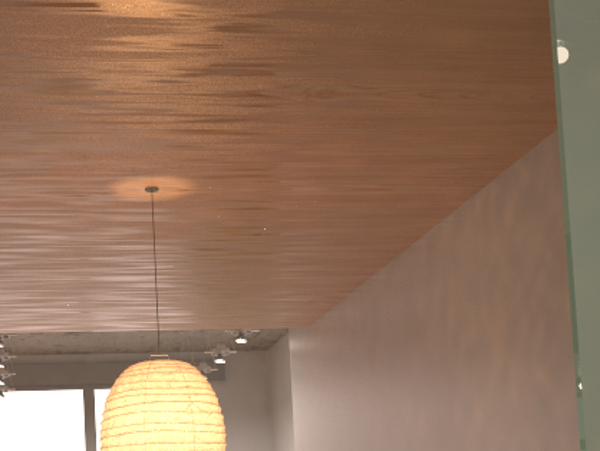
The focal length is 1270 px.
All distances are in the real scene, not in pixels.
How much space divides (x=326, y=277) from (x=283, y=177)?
1591mm

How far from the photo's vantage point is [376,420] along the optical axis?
5.70m

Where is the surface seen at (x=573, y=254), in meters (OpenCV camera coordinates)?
(0.33, 0.04, 1.55)

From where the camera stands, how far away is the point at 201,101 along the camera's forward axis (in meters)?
3.53

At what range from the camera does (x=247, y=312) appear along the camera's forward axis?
647 cm

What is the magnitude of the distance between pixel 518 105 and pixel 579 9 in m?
2.13

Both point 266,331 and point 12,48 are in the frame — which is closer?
point 12,48

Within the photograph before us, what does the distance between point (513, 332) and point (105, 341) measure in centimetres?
671

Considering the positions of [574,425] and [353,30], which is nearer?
[353,30]

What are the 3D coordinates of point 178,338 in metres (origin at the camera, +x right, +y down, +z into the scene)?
(-1.01, 0.93, 10.58)

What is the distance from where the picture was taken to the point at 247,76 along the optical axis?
133 inches

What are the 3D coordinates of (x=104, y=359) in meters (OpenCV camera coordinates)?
(-1.73, 1.17, 11.11)

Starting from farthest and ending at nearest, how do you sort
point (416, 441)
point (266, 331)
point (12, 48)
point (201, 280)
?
point (266, 331), point (201, 280), point (416, 441), point (12, 48)

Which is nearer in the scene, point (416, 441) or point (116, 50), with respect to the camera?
point (116, 50)

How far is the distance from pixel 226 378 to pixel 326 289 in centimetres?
544

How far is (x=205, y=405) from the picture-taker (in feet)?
13.1

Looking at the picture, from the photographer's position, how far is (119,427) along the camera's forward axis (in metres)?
3.91

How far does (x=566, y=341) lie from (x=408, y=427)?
154cm

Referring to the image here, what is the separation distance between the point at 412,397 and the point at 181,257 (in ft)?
3.64

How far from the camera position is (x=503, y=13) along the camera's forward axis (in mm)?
3122

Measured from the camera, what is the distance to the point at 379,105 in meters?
3.66

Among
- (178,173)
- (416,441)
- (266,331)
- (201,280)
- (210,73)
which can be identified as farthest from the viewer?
(266,331)

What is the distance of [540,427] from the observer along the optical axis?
4.00 m
